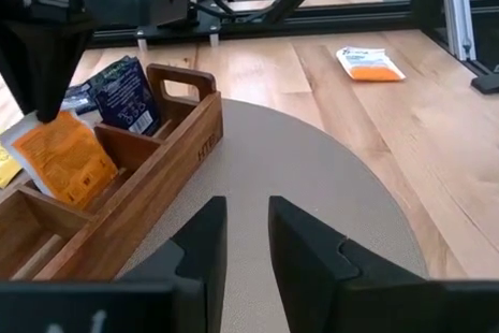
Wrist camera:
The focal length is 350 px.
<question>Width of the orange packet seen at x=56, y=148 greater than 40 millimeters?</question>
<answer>Yes</answer>
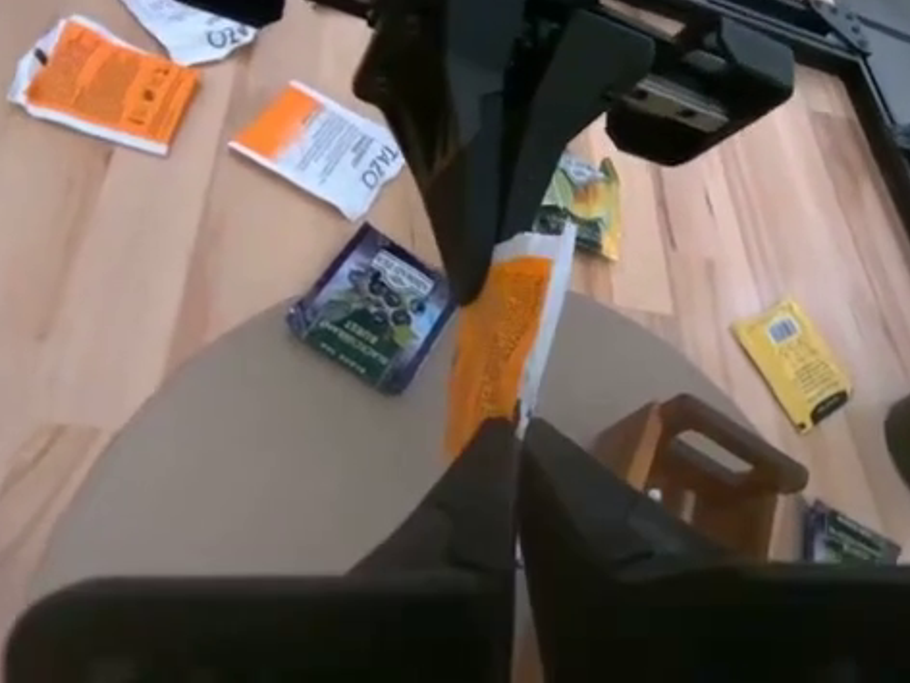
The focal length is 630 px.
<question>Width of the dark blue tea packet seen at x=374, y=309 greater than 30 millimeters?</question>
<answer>Yes</answer>
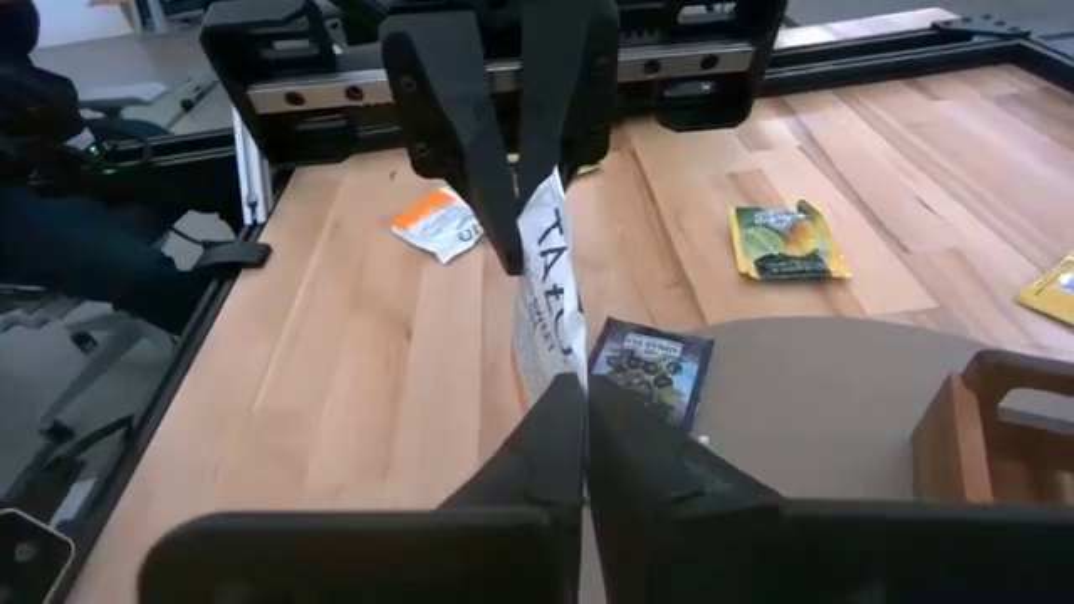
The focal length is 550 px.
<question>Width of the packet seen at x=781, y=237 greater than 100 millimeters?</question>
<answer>No</answer>
